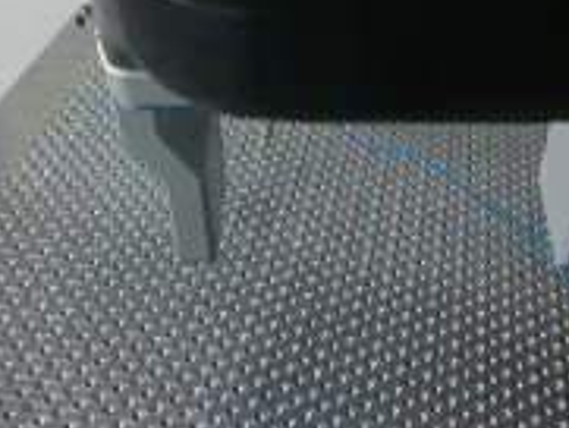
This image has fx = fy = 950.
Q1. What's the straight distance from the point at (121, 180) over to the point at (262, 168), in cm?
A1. 13.2 cm.

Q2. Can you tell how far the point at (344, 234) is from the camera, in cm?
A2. 83.0 cm.

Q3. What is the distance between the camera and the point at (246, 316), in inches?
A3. 29.0 in.

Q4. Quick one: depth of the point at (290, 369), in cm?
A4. 69.8 cm.

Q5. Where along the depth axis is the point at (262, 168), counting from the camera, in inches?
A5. 35.3 in.

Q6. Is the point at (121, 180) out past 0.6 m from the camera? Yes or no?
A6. Yes.

